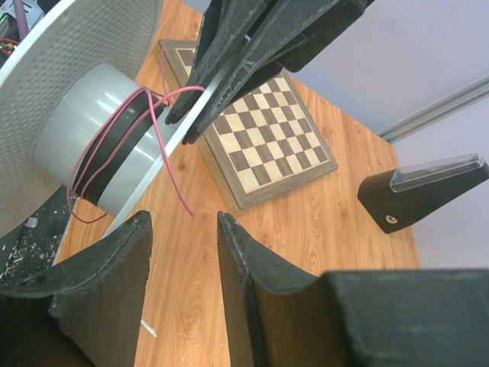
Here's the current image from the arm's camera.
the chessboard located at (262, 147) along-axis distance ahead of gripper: 298 millimeters.
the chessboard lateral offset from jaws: 109 millimeters to the right.
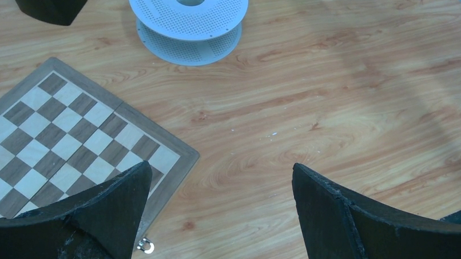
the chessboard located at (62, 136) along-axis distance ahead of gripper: 138 millimeters.
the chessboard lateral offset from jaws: 224 millimeters to the left.
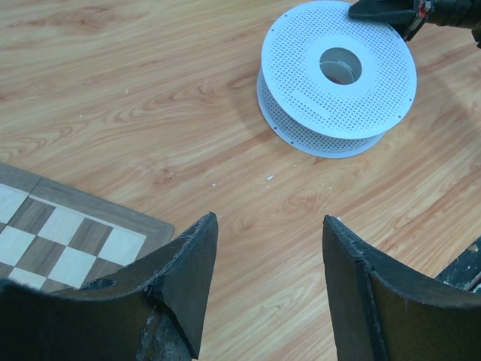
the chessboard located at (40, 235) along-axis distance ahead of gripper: 71 millimeters.
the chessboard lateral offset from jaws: 217 millimeters to the left.
